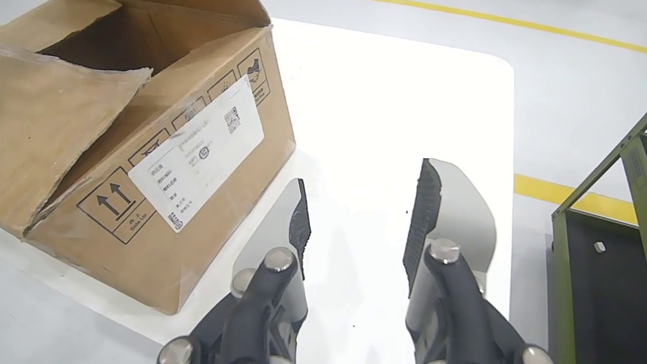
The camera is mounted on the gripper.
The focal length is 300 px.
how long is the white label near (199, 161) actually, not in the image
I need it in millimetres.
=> 124 mm.
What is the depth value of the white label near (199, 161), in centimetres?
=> 24 cm.
